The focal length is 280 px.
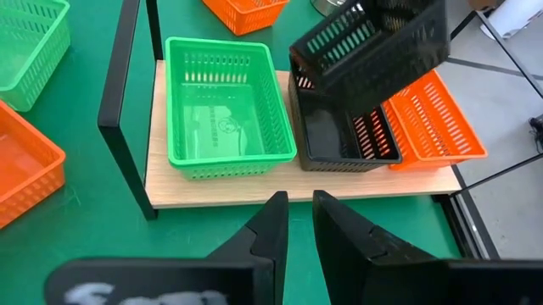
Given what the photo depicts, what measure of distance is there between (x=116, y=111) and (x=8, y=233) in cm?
21.6

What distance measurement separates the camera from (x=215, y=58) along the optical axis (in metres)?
0.316

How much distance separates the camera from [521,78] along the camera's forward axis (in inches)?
92.91

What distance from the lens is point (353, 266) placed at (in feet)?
0.217

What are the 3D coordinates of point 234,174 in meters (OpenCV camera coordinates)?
(-0.040, 0.020, 0.289)

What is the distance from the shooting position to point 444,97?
1.243 ft

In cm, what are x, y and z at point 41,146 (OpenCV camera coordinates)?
(-21.9, -0.9, 25.9)

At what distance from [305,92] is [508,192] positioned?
73.23 inches

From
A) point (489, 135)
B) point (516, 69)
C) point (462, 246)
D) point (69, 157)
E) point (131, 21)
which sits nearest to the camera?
point (131, 21)

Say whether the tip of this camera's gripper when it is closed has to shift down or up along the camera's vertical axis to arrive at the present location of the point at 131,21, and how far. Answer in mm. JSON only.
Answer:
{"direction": "up", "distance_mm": 111}

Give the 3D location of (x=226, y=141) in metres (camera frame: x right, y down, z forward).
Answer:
(-0.051, -0.016, 0.307)

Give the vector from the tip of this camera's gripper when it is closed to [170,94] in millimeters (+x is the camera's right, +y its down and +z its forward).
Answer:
(-104, -75, 143)

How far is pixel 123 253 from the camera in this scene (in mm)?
273

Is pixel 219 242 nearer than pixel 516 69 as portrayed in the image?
Yes

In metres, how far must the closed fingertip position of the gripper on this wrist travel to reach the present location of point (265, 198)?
0.188

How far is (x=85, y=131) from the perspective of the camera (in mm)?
324

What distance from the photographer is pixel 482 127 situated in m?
1.876

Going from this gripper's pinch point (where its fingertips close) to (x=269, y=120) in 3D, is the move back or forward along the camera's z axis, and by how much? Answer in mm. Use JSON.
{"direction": "forward", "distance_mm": 192}

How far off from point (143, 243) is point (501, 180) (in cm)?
205.3

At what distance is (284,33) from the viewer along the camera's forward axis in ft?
1.705

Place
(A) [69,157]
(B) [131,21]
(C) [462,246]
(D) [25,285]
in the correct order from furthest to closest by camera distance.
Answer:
1. (C) [462,246]
2. (A) [69,157]
3. (D) [25,285]
4. (B) [131,21]

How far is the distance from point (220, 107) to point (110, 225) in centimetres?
17.4

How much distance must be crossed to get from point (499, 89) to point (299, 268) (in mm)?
2674

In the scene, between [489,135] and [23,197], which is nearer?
[23,197]

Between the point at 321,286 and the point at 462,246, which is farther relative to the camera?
the point at 462,246

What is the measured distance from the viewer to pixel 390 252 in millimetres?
60

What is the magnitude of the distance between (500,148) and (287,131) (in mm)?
2144
